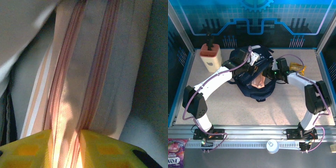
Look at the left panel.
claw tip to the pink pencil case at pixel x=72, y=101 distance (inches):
1
